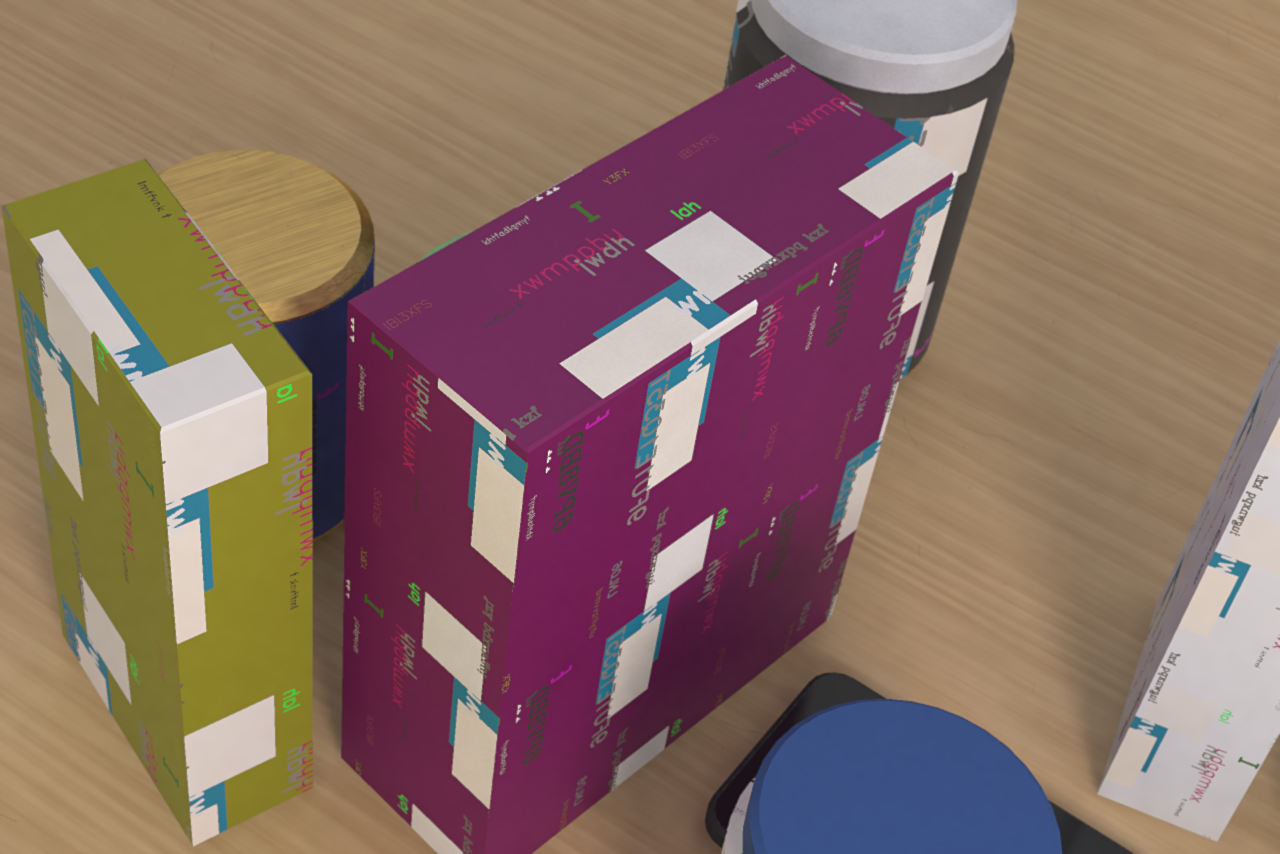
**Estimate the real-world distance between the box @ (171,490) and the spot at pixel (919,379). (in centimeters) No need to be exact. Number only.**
34

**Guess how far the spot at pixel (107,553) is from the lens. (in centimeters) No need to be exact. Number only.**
56

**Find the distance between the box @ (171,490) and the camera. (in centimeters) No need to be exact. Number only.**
49

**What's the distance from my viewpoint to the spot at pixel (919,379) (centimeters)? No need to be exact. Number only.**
76

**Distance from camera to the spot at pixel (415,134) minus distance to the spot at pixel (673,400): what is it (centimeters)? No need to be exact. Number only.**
32

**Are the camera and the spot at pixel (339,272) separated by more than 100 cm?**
no

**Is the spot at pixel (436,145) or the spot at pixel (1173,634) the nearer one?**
spot at pixel (1173,634)

